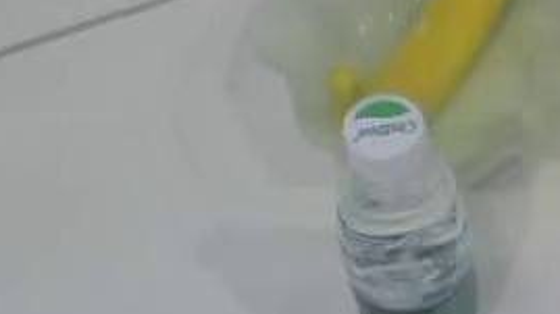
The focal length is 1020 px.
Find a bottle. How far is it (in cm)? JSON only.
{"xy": [404, 238], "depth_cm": 40.9}
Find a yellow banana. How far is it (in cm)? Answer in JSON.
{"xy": [446, 40], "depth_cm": 57.9}
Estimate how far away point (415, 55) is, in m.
0.57
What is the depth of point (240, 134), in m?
0.61
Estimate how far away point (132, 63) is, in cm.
65.1
